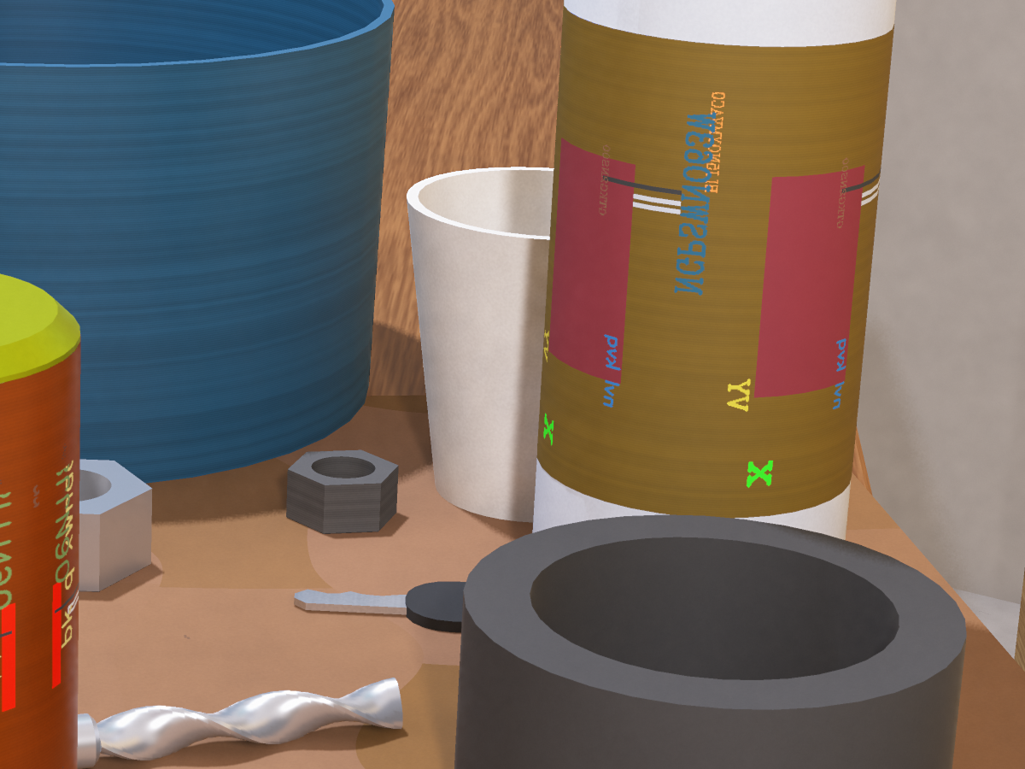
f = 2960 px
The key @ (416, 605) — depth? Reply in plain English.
Roughly 0.717 m from the viewpoint.
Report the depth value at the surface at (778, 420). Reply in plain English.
0.675 m.
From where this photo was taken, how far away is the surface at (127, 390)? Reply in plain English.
Depth: 0.784 m.
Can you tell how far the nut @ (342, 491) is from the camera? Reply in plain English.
0.764 m or so.
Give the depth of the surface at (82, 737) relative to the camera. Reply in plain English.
Its depth is about 0.623 m.
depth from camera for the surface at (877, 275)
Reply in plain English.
Maybe 3.231 m.
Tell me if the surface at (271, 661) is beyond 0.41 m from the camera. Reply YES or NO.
YES.
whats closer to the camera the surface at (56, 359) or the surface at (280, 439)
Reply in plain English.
It's the surface at (56, 359).
